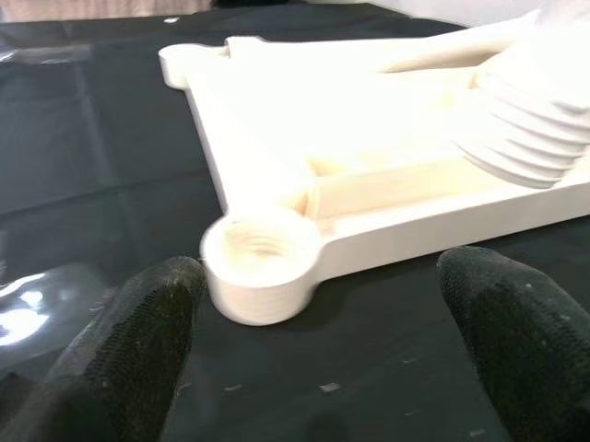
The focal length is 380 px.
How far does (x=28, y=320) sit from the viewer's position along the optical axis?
20.3 cm

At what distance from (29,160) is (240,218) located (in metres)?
0.21

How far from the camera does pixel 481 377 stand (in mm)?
82

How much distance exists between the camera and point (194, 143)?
343 millimetres

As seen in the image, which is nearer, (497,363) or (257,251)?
(497,363)

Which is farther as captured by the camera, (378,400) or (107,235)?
(107,235)

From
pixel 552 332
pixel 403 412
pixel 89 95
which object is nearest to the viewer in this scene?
pixel 552 332

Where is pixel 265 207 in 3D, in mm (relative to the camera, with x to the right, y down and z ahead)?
(-16, -9, 210)

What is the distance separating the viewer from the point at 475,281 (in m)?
0.08

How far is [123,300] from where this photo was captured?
0.07m

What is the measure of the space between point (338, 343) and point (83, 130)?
294mm

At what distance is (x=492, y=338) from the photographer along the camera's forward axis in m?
0.08

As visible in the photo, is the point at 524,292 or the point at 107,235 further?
the point at 107,235

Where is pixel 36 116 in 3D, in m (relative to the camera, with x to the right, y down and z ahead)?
(-0.240, -0.102, 0.354)

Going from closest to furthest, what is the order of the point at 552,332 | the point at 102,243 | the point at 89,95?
the point at 552,332 < the point at 102,243 < the point at 89,95

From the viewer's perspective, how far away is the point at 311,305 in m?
0.22

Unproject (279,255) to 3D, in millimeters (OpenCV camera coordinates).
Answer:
(-8, 17, 205)

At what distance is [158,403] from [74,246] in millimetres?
208

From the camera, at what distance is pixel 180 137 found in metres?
0.35

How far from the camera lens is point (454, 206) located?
231 millimetres

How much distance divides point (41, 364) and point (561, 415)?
8.37 inches

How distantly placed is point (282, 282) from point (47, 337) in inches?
4.94

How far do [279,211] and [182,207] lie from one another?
0.334ft
